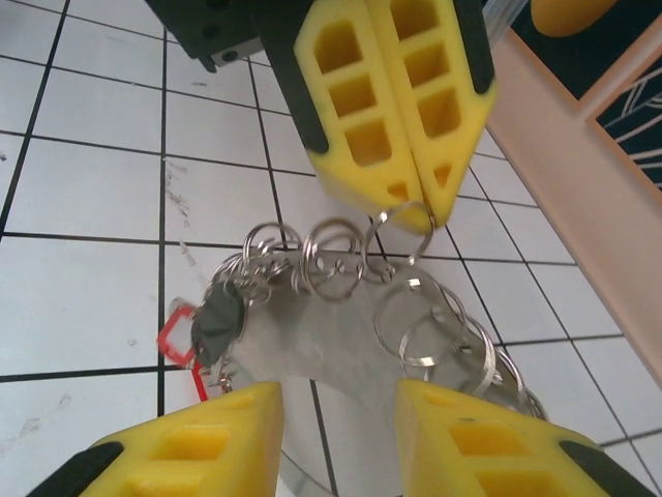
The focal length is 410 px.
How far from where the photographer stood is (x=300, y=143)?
1.486 ft

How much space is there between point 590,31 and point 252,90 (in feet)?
1.596

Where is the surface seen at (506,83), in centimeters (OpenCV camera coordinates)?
(30.3, -29.2, 70.0)

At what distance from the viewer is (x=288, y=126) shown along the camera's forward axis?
1.519 ft

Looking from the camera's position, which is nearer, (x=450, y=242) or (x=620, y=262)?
(x=450, y=242)

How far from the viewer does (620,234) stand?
523 millimetres

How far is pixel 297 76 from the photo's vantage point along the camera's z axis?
0.097 meters

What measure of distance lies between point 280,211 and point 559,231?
0.428 meters

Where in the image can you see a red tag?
(175, 337)

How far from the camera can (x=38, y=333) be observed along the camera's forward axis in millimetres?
240

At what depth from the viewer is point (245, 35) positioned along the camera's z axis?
0.130 meters

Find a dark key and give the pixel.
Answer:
(217,319)

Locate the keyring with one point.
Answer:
(341, 270)

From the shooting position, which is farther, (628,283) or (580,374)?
(628,283)

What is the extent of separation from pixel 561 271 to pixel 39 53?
61.0cm

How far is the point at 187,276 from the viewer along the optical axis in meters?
0.301

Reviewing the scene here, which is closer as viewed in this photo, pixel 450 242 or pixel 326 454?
pixel 326 454

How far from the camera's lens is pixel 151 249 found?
0.995 ft

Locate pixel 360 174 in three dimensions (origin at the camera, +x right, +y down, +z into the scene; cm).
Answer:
(0.8, -2.0, 10.3)

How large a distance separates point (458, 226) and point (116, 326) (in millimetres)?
367
